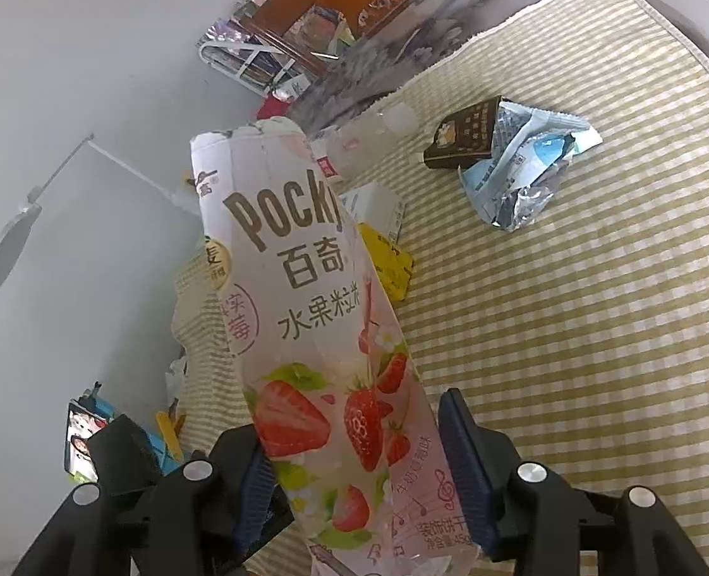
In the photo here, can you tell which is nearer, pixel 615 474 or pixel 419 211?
pixel 615 474

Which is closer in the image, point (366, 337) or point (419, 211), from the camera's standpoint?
point (366, 337)

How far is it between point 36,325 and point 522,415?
78.3 centimetres

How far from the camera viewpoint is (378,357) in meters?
0.112

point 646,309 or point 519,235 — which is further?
point 519,235

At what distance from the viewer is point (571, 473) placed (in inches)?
5.73

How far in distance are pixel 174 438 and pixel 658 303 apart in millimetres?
566

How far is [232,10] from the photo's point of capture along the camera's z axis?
3.794 feet

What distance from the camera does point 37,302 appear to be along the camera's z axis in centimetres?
56.3

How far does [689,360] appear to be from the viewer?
4.73 inches

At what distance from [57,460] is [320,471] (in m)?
0.722

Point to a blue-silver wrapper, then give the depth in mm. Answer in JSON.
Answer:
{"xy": [521, 168], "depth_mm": 196}

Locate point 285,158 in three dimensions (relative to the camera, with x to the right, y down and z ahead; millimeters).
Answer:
(-18, -35, 99)

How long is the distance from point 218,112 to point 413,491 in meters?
1.192

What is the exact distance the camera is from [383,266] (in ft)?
0.871

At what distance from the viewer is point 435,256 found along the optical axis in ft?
0.892

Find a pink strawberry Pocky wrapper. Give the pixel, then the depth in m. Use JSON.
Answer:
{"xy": [299, 288], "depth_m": 0.096}

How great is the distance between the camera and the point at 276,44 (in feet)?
2.283

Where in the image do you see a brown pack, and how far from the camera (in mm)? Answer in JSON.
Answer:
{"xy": [464, 133], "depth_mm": 262}

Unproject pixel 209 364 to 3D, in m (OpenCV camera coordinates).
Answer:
(-0.221, 0.114, 0.557)
